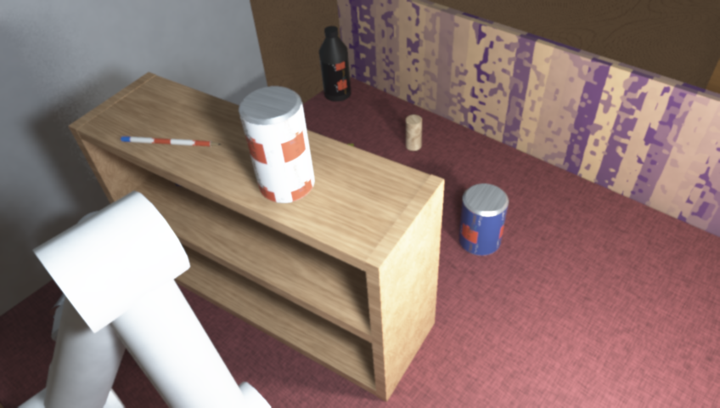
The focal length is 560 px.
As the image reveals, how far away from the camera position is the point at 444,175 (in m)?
1.13

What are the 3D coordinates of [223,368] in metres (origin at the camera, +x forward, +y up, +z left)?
(0.598, -0.174, 0.144)

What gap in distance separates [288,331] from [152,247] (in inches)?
16.96

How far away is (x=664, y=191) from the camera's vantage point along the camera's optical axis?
1.01m

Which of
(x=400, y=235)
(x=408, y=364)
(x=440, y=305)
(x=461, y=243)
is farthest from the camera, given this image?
(x=461, y=243)

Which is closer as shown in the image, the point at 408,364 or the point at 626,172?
the point at 408,364

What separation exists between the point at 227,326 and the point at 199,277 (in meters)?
0.11

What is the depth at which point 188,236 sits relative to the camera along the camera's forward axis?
832 mm

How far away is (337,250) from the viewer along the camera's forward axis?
60.7 centimetres

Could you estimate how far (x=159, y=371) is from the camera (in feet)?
1.78

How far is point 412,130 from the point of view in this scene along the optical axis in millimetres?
1147

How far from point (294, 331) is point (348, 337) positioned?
86 millimetres

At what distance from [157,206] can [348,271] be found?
33.2 centimetres

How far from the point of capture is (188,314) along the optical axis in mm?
553

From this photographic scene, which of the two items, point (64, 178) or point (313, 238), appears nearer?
point (313, 238)

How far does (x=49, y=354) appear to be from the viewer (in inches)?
35.33

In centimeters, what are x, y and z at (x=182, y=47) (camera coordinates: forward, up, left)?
(140.6, 39.1, 44.2)
